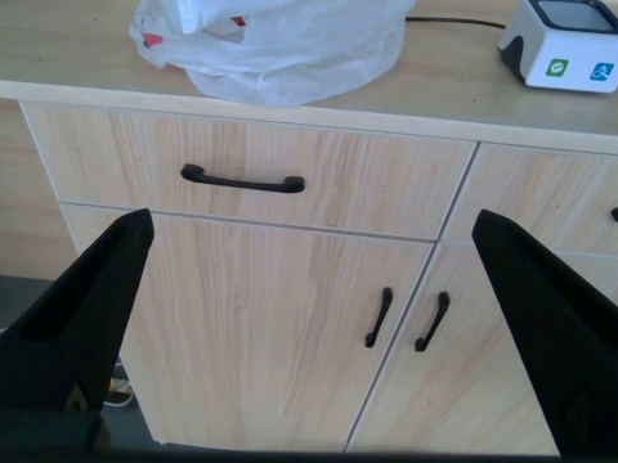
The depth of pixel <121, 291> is 104 millimetres.
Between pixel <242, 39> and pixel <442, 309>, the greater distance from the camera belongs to pixel <442, 309>.
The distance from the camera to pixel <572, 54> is 450 millimetres.
